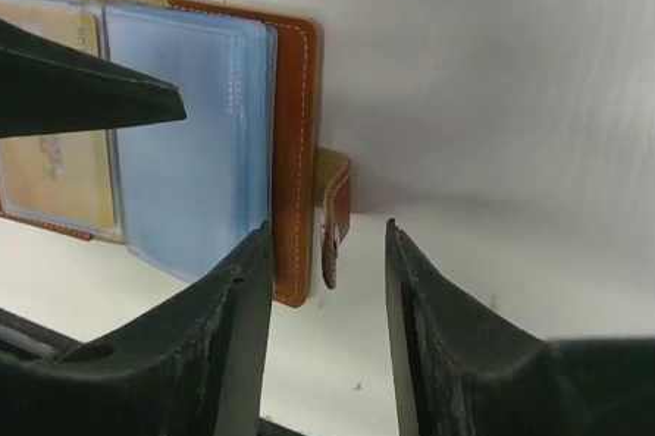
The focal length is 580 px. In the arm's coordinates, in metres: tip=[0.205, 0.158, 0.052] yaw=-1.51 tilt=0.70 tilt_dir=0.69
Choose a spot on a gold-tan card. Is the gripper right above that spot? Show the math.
Gold-tan card: pixel (81, 176)
Where the gripper would land: (387, 194)
Gap right in the picture ≈ -0.122 m
Gap up in the picture ≈ -0.007 m, ignoring height (the point only appears above the landing spot because of the viewpoint)
Picture right, in the arm's axes = (cos(yaw), sin(yaw)) = (cos(-1.51), sin(-1.51)) = (0.061, -0.998)
Picture up, in the arm's axes = (-sin(yaw), cos(yaw)) = (0.998, 0.061)
Move = gap right × picture right + gap up × picture up = -0.122 × (0.061, -0.998) + (-0.007) × (0.998, 0.061) = (-0.014, 0.121) m
Target = tip + move = (0.205, 0.158) + (-0.014, 0.121) = (0.191, 0.279) m
Distance to move = √((-0.014)² + 0.121²) = 0.122 m
Lined up (within 0.02 m)? 0.122 ≥ 0.02, so no
